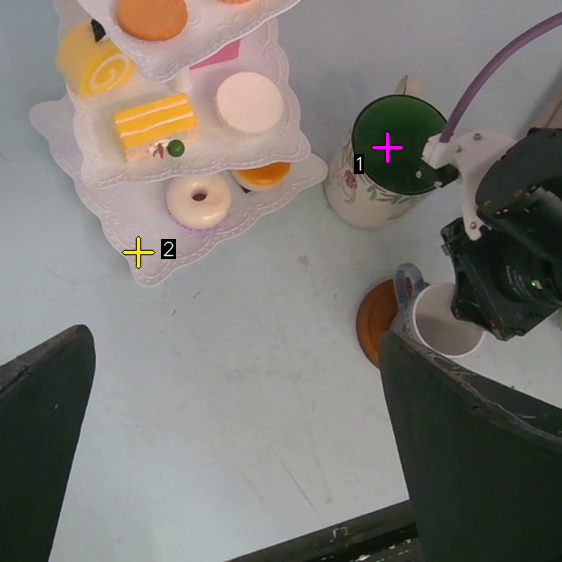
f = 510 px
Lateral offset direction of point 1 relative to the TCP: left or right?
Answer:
right
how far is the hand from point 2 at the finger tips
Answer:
39.3 cm
